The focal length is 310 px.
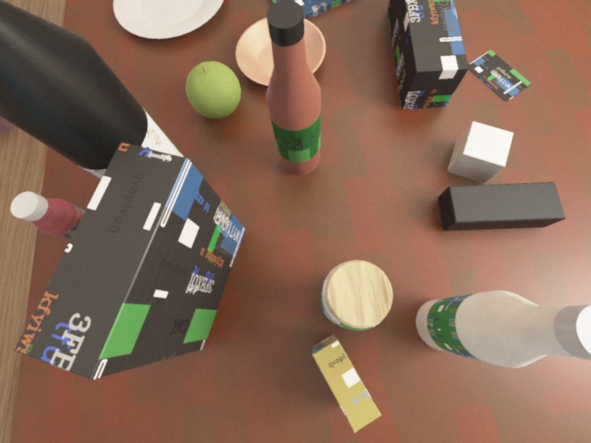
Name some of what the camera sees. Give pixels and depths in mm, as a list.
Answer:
- box [137,269]: 217 mm
- cube [480,152]: 393 mm
- jar [356,295]: 271 mm
- block [500,207]: 382 mm

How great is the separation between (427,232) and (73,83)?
16.12 inches

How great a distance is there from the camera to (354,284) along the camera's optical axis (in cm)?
27.4

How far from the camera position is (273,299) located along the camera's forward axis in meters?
0.406

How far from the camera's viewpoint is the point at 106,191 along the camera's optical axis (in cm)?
23.7

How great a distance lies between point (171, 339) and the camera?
11.61 inches

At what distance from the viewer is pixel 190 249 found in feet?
0.943

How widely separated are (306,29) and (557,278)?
1.704 ft

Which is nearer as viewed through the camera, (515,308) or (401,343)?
(515,308)

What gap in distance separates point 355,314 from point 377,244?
0.558ft

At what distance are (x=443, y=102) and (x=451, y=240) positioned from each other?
211 mm

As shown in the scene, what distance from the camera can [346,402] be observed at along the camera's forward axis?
286mm

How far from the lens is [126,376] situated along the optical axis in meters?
0.390

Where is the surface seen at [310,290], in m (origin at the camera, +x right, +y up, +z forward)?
(0.020, -0.091, 0.407)

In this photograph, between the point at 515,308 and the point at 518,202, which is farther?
the point at 518,202

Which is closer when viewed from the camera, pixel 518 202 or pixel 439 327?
pixel 439 327

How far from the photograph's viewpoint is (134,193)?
235 mm

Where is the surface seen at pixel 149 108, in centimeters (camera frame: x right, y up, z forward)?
(-24.2, 18.7, 51.1)
